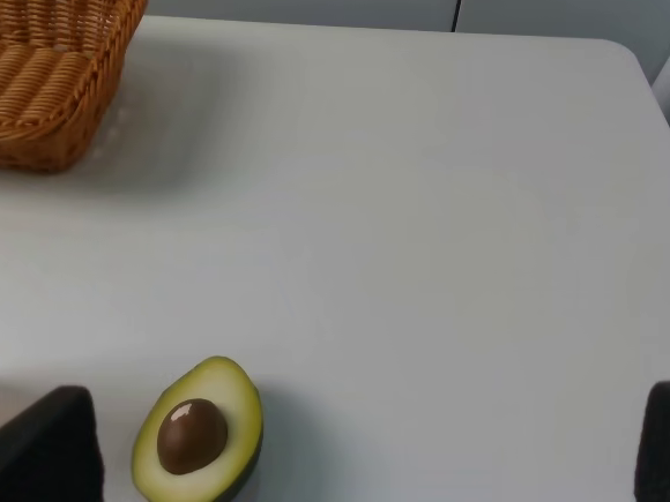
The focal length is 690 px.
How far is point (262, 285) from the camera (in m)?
0.455
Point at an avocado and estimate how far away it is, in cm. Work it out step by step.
Location: (199, 439)
Opposite edges: (141, 429), (262, 429)
Size in pixels = 262 - 141 = 121 px
Real size ≈ 6.3 cm
Depth = focal length · real size / size in pixels = 690 · 6.3 / 121 = 35.9 cm
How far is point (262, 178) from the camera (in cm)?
51.9
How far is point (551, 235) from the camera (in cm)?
49.8
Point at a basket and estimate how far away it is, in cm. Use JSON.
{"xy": [56, 29], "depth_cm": 57.8}
